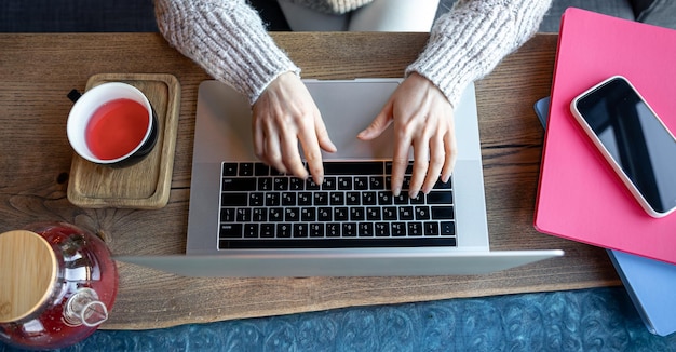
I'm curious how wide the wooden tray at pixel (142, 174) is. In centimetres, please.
13.1 cm
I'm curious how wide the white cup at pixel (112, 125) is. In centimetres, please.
9.6 cm
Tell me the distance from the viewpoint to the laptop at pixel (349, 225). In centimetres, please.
69.3 cm
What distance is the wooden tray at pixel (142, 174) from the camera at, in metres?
0.719 m
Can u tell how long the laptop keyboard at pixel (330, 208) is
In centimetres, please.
25.2 cm
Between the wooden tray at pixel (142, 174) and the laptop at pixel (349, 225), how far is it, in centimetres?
23.7 cm
